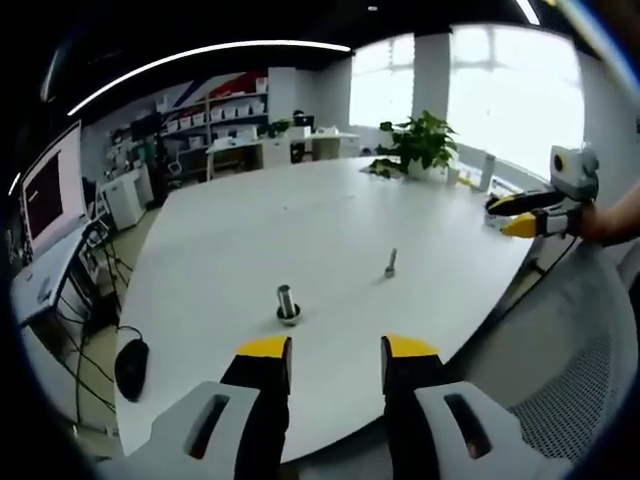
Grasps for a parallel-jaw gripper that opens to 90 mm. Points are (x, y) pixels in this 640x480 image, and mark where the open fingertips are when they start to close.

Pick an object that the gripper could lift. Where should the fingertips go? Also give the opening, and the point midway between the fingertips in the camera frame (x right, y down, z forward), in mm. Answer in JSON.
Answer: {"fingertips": [[273, 307], [300, 302]], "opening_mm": 41, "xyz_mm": [-65, 88, 290]}

